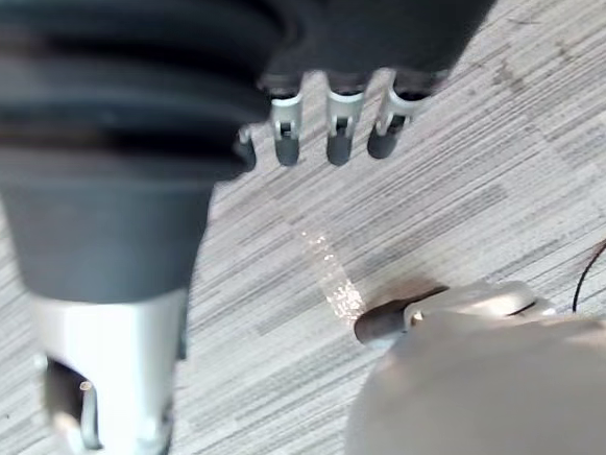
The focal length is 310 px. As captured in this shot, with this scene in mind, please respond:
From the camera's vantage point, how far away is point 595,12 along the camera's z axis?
0.503m

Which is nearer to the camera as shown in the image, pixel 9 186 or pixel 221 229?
pixel 9 186

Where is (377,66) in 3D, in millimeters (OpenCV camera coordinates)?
(17, -37, 73)

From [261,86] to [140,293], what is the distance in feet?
0.153

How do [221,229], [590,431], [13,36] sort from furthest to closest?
[221,229] → [590,431] → [13,36]

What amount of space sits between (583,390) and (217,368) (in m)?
0.613

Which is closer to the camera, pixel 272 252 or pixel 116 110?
pixel 116 110

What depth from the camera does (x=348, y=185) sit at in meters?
0.581

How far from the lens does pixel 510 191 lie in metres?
0.526

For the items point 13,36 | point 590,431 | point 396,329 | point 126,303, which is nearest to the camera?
point 13,36

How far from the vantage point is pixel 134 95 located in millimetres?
40

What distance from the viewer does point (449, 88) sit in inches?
21.84

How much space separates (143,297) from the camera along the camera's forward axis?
6.1 cm

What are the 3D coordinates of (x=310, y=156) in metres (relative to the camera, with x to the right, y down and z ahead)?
(0.013, -0.135, 0.599)

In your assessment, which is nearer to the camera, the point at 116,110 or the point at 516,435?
the point at 116,110

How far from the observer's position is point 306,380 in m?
0.580

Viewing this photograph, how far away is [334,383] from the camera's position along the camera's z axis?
0.566 metres

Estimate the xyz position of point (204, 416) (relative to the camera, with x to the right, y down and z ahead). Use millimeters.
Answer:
(-204, 394, 638)

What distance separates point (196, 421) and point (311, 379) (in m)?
0.279

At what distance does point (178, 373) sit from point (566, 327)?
680 millimetres

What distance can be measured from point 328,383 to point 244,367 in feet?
0.553

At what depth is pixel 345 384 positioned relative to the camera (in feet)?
1.840

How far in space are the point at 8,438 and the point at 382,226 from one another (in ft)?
3.188
